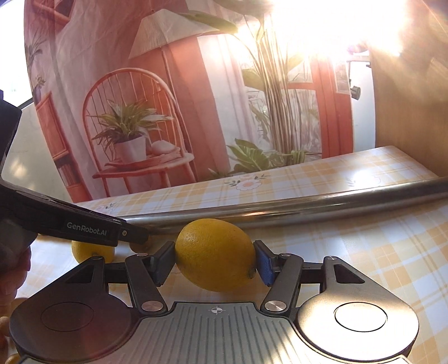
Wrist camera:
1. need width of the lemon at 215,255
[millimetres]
Approximately 51 millimetres.
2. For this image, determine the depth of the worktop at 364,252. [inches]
It's roughly 5.9 inches from the lens.
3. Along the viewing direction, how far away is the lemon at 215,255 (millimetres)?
Depth: 120 millimetres.
